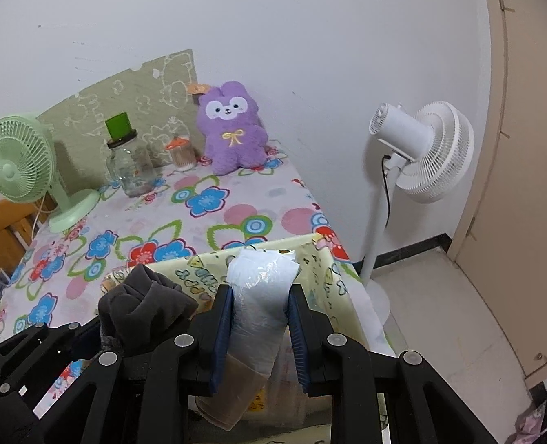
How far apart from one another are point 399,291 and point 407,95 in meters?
0.841

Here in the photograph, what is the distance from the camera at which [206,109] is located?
49.5cm

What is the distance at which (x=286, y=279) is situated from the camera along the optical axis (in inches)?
4.44

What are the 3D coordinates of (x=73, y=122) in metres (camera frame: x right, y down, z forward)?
(-0.523, -0.272, 0.470)

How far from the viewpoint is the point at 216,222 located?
39.0 centimetres

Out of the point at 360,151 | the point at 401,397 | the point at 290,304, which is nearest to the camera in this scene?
the point at 401,397

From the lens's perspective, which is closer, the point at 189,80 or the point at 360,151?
the point at 189,80

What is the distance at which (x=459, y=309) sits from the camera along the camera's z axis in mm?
885

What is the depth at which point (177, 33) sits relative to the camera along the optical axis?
0.427m

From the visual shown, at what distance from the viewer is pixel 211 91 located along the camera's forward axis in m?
0.513

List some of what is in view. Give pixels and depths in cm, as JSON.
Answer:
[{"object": "white packet", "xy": [261, 293], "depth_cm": 11.2}, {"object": "yellow box", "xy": [322, 271], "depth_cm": 18.3}]

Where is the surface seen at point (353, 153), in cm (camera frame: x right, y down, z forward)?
(24.7, -21.1, 72.4)

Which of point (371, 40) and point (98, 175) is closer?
point (371, 40)

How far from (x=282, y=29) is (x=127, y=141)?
0.438 meters

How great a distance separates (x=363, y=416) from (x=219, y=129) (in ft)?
1.697

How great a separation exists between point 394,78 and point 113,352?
0.817m

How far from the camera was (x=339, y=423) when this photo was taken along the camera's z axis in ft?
0.150

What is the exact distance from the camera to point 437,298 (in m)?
0.963
